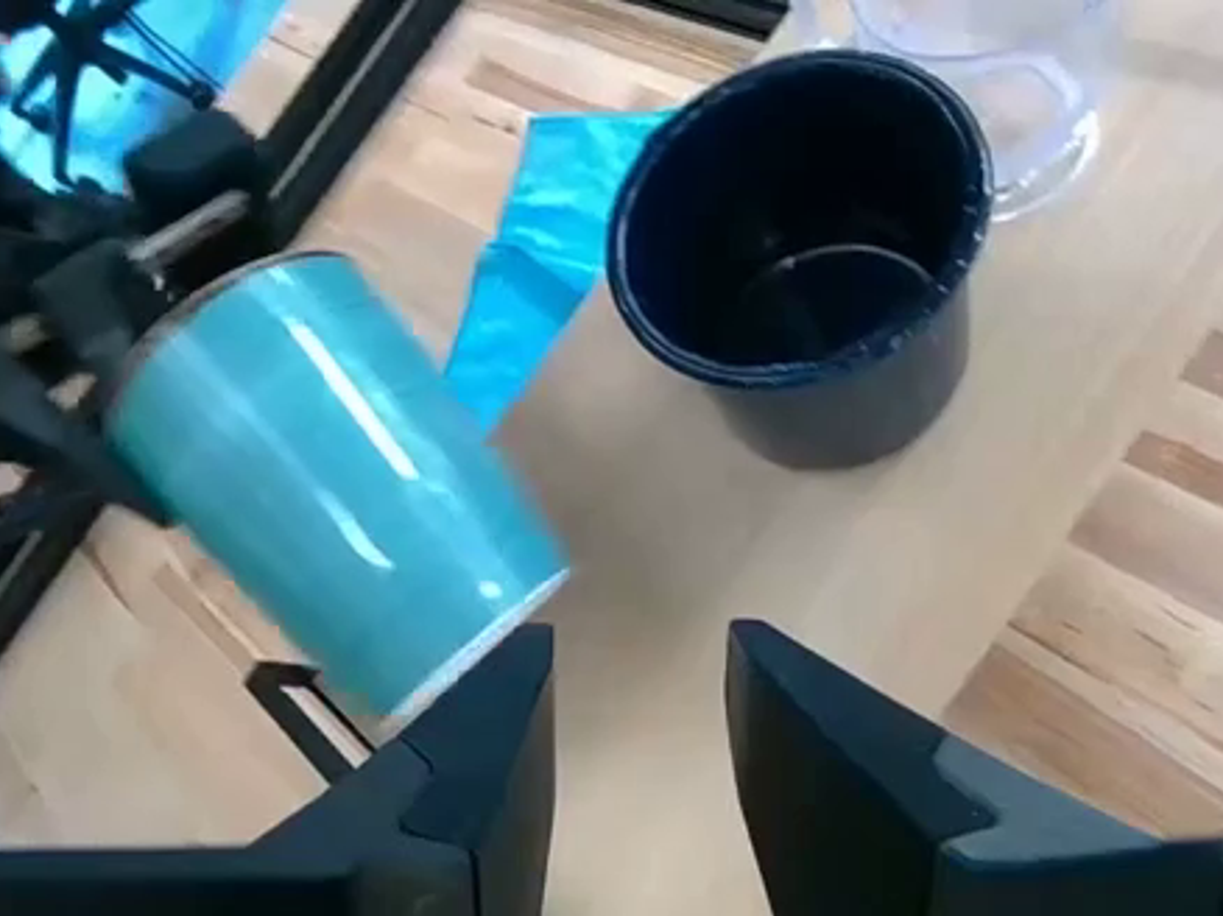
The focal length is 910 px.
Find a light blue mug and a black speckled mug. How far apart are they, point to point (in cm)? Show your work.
Light blue mug: at (288, 423), depth ≈ 23.1 cm
Black speckled mug: at (799, 224), depth ≈ 29.9 cm
Difference in the image plane ≈ 16.4 cm
Depth difference = 29.9 − 23.1 = 6.8 cm
Total distance = √(difference in the image plane² + depth difference²) = √(16.4² + 6.8²) = 17.8 cm
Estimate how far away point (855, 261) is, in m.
0.31
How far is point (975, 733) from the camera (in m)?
0.40
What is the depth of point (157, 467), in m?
0.24
